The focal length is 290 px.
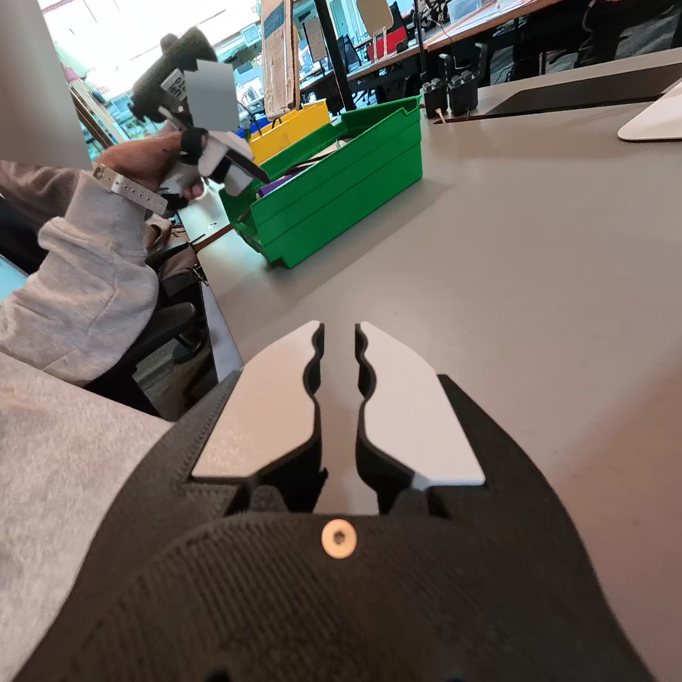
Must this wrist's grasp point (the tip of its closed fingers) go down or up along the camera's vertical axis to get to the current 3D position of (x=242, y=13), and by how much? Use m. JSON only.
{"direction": "up", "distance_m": 5.162}

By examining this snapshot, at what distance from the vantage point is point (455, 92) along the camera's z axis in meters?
0.564

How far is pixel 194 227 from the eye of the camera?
2.636 ft

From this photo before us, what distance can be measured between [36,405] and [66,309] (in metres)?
0.133

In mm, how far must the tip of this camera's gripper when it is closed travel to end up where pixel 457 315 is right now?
141

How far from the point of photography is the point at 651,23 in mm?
2477

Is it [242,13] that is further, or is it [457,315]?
[242,13]

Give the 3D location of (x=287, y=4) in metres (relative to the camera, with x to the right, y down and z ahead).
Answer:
(-0.168, -1.067, 0.906)

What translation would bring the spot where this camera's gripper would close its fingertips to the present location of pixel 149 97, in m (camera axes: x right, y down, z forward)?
(-0.233, -0.289, 0.203)

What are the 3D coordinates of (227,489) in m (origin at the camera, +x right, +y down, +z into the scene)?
(-0.024, 0.032, 0.062)

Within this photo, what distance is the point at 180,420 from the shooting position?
0.254 feet

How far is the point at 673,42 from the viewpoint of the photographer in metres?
1.267

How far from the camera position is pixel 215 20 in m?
4.486

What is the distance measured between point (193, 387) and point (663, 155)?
66.11 inches

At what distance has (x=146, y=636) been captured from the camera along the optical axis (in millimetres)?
40

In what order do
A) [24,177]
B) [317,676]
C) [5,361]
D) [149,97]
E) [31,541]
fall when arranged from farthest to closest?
1. [24,177]
2. [149,97]
3. [5,361]
4. [31,541]
5. [317,676]

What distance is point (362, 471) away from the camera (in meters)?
0.078

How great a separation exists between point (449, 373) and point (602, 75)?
61.1 cm

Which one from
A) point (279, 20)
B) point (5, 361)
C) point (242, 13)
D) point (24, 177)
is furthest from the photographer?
point (242, 13)

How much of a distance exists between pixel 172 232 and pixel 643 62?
1266 mm

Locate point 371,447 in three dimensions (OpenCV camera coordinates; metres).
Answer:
(0.008, 0.027, 0.072)

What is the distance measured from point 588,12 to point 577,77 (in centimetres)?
131.1

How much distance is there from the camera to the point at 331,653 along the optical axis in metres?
0.039

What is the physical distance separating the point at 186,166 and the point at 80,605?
17.90 inches

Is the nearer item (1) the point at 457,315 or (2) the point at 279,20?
(1) the point at 457,315

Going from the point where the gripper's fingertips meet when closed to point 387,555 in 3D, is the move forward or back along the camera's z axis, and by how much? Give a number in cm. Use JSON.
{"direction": "back", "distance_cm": 9.7}
